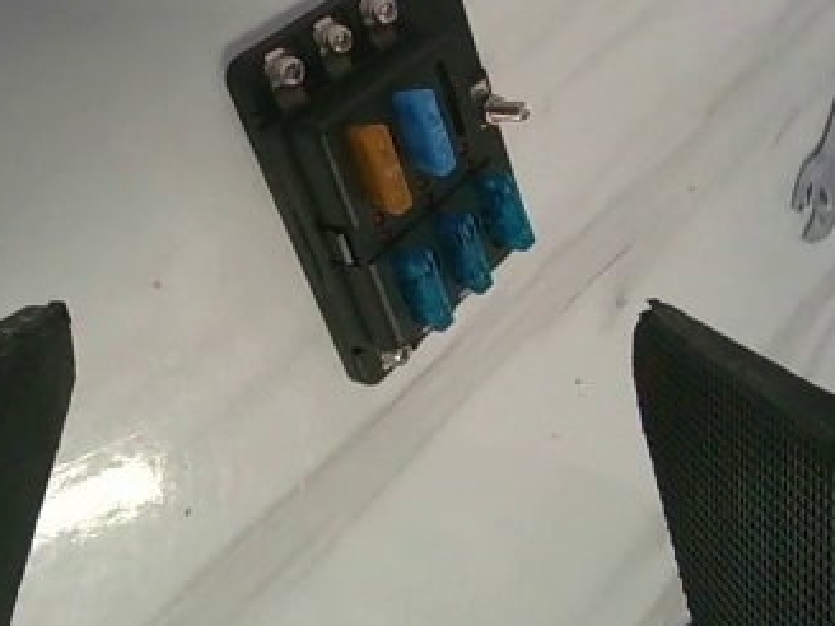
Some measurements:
Input: If the hand keeps moving straight where it points, how far until the fingertips are level with the wrench at (x=818, y=194) (centimeters)?
Output: roughly 18.2 cm
Input: If the hand keeps moving straight where it points, how far until the fingertips are level with the small orange fuse at (x=378, y=156) (centimeters)?
Output: roughly 5.4 cm
Input: If the hand keeps moving straight where it points, how far until the fingertips are level with the small blue fuse at (x=416, y=268) (centimeters)?
Output: roughly 4.4 cm
